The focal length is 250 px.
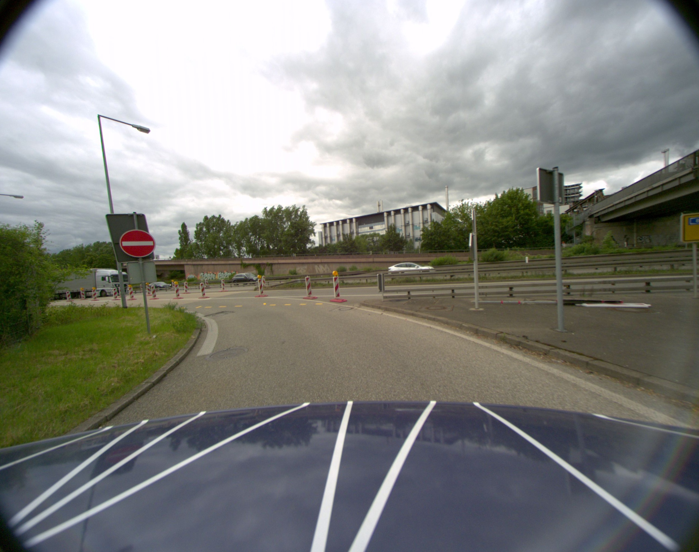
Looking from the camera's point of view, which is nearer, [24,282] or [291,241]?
[24,282]

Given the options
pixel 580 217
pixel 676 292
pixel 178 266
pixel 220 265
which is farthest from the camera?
pixel 178 266

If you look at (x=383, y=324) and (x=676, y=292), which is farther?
(x=676, y=292)

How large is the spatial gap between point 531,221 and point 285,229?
5508 cm

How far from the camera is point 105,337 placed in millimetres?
7161

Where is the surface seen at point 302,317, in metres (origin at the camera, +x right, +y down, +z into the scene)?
(-1.92, 1.53, 9.66)

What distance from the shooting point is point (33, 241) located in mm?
5784

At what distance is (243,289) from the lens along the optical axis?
26.6 metres

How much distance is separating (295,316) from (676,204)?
41.2m

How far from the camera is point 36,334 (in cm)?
699

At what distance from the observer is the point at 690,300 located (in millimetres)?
7056

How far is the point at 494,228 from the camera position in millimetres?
41627

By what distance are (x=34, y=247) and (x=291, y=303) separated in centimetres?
910

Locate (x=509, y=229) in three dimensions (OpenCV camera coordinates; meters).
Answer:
(26.75, -8.26, 41.39)

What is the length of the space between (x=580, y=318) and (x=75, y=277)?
1773 cm

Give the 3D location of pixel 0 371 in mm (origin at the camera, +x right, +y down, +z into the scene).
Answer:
(-6088, 1599, 4259)

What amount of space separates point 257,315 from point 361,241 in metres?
54.6

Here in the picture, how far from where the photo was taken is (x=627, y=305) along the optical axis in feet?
22.7

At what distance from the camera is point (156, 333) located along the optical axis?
24.2ft

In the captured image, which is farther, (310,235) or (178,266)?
(178,266)

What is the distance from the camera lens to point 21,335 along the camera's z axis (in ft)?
19.8

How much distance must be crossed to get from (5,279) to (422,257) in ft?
123

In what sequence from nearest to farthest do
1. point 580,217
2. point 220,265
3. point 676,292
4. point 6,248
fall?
point 6,248, point 676,292, point 580,217, point 220,265
